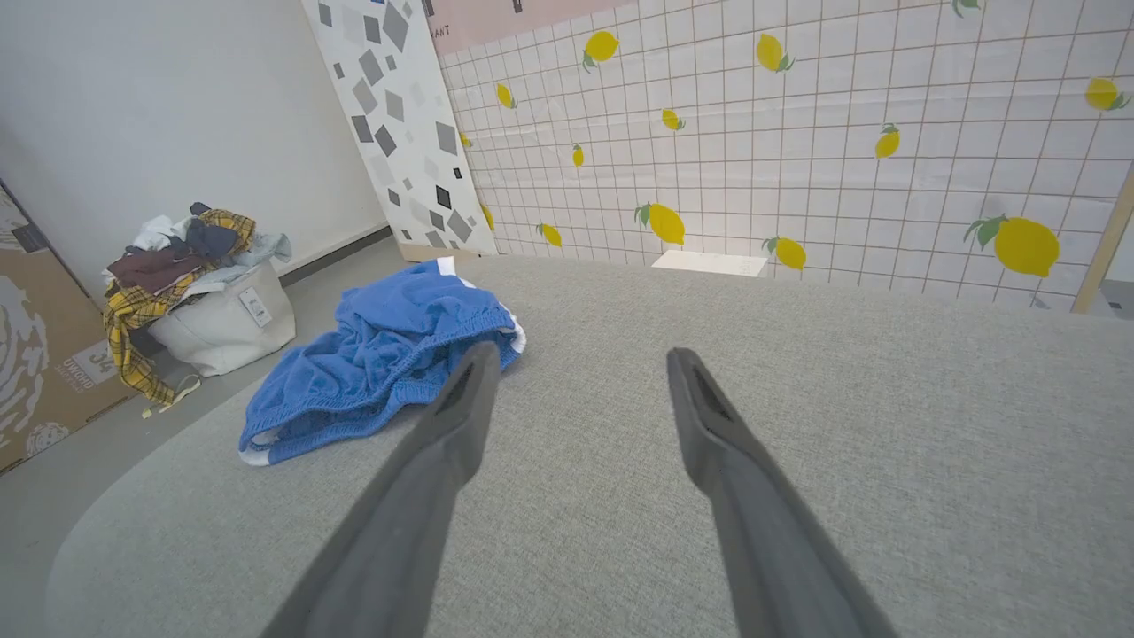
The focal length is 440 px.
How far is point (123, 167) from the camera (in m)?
1.344
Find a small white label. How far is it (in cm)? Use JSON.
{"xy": [250, 298], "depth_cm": 123.1}
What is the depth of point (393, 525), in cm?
6.6
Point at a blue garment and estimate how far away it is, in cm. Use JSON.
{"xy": [376, 366], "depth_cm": 30.4}
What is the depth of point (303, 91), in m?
1.674
